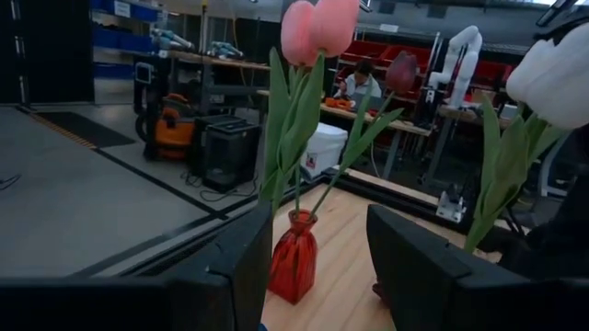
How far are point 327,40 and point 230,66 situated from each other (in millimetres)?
3590

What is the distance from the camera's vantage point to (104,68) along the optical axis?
4412mm

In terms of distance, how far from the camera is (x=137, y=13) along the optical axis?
457.7 cm

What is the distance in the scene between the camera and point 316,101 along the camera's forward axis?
21.3 centimetres

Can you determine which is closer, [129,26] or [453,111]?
[453,111]

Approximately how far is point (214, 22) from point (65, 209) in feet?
12.781

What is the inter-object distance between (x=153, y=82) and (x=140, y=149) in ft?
3.283

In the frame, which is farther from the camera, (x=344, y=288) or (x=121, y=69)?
(x=121, y=69)

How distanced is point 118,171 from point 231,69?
1908mm

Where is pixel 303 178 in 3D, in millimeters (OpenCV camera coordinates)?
(17, 26, 734)

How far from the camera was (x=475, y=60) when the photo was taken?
7.080 ft

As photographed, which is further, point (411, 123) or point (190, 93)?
point (190, 93)

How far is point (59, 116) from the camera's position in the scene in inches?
138.05

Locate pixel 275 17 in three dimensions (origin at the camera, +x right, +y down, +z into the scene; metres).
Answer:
(-0.325, -2.360, 4.627)

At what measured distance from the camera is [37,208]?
1.810 meters

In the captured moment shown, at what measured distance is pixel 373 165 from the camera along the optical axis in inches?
127.24

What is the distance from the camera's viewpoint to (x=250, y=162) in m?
2.684

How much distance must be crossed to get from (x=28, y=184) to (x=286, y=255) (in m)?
2.471

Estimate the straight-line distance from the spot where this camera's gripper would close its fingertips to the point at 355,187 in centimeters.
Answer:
66.3

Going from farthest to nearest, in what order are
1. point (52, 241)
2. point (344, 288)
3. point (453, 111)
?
point (453, 111)
point (52, 241)
point (344, 288)

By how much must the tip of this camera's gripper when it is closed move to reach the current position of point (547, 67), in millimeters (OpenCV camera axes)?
(111, -68, 33)

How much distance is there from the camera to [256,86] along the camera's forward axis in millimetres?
3788

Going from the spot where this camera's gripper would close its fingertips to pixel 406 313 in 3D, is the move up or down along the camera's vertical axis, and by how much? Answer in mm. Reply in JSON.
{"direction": "down", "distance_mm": 19}

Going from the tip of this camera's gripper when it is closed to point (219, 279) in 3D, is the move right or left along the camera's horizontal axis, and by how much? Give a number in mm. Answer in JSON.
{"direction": "left", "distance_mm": 25}

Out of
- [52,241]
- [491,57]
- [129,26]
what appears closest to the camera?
[52,241]

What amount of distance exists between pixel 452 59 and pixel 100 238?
2631mm

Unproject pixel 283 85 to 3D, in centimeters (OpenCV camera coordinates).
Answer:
(-0.9, -5.8, 21.2)
